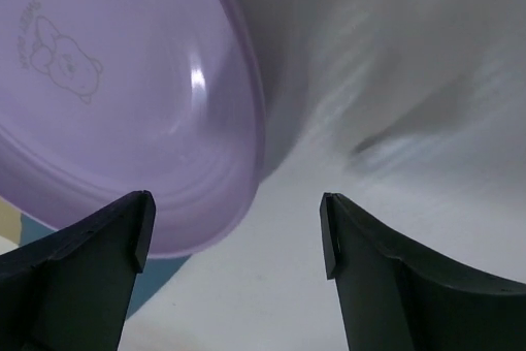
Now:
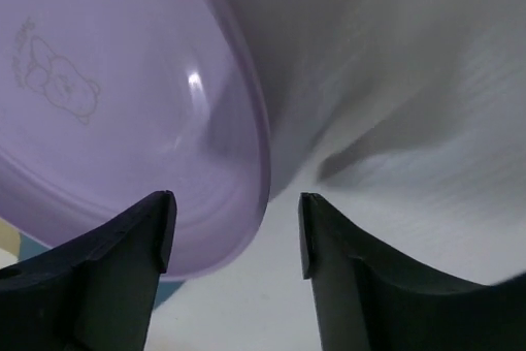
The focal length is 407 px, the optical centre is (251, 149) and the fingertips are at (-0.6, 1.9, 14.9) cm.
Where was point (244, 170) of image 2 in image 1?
[240, 146]
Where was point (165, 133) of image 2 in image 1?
[164, 114]
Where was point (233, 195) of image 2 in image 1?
[229, 172]
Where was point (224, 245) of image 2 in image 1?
[221, 218]
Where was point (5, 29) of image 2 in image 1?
[11, 9]
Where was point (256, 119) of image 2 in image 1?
[253, 94]
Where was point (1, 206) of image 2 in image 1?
[3, 187]
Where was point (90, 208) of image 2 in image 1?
[94, 190]
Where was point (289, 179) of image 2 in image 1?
[285, 152]
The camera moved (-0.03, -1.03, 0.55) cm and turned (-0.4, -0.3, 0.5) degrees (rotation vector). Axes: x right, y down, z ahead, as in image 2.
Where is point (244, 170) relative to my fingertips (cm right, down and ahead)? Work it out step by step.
Same point in image 1: (240, 146)
Lens distortion: small
Without the rotation = (240, 146) rotated by (0.4, 0.3, -0.5) degrees = (242, 143)
Shift in y = 143 - 170 = -27 px
Pixels from centre = 143 - 149 = -6 px
Depth = (focal length * move down - pixels from centre * move ahead) / shift = (407 * (-1.03) - (-6) * 0.55) / (-27) = (-419.21 - (-3.3)) / (-27) = -415.91 / (-27) = 15.4 cm
Right of the camera = (x - centre x) * depth / focal length = (244 - 251) * 15.4 / 407 = -0.3 cm
Down from the camera = (y - centre y) * depth / focal length = (170 - 149) * 15.4 / 407 = 0.8 cm
Offset = (right, down, depth) - fingertips = (-0.3, 0.8, 15.4) - (-0.6, 1.9, 14.9) = (0.3, -1.1, 0.5) cm
If I closed now, would that point be between the fingertips? maybe
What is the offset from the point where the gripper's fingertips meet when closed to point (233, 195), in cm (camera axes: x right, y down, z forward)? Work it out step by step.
Same point in image 1: (229, 172)
Lens distortion: small
Without the rotation = (229, 172) rotated by (0.4, 0.3, -0.5) degrees = (231, 169)
Shift in y = 169 - 195 = -26 px
Pixels from centre = 169 - 149 = 20 px
Depth = (focal length * move down - pixels from centre * move ahead) / shift = (407 * (-1.03) - 20 * 0.55) / (-26) = (-419.21 - 11) / (-26) = -430.21 / (-26) = 16.5 cm
Right of the camera = (x - centre x) * depth / focal length = (233 - 251) * 16.5 / 407 = -0.7 cm
Down from the camera = (y - centre y) * depth / focal length = (195 - 149) * 16.5 / 407 = 1.9 cm
Offset = (right, down, depth) - fingertips = (-0.7, 1.9, 16.5) - (-0.6, 1.9, 14.9) = (-0.1, 0.0, 1.6) cm
If I closed now, would that point be between the fingertips? maybe
